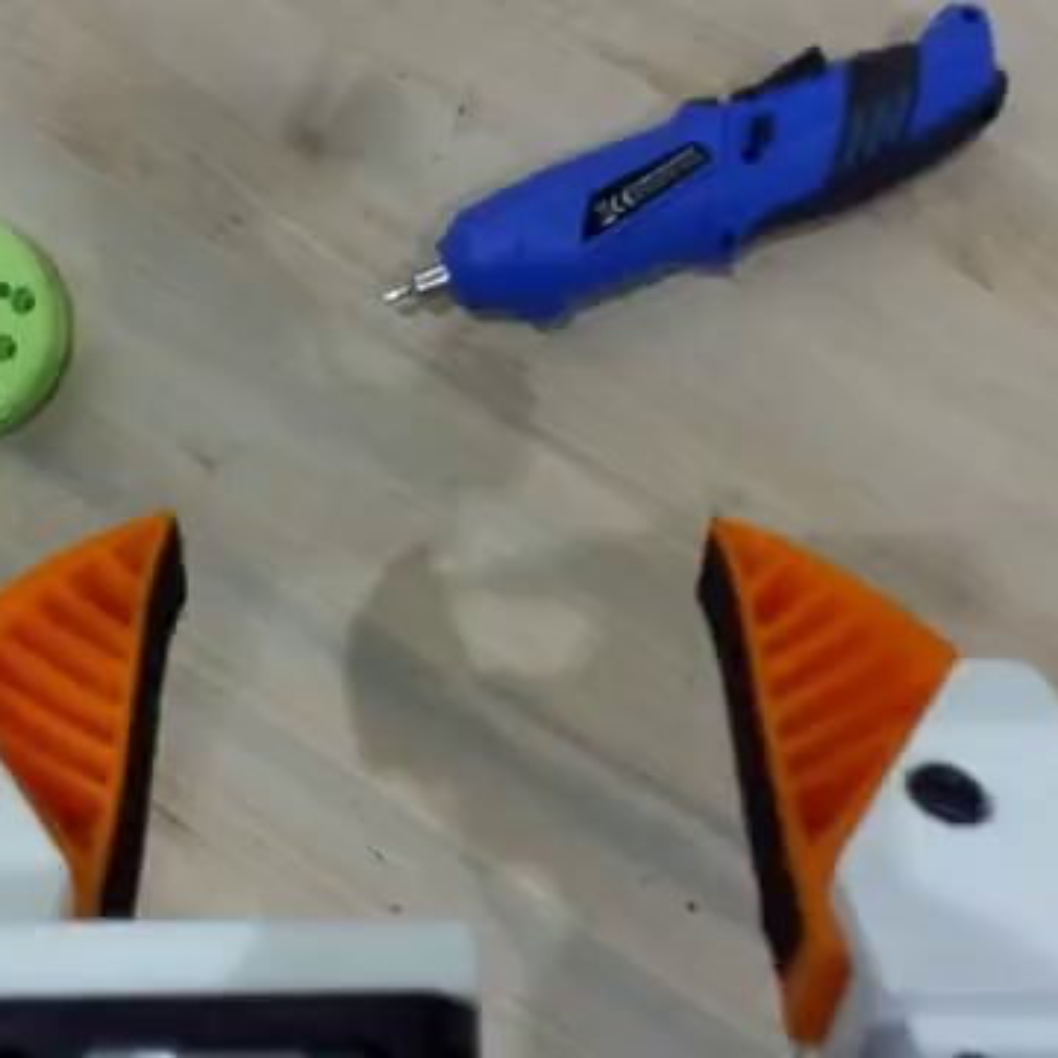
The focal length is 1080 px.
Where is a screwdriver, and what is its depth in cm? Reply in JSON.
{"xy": [706, 171], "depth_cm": 36.7}
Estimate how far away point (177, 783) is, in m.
0.423
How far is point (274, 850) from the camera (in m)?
0.420
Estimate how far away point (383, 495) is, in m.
0.417
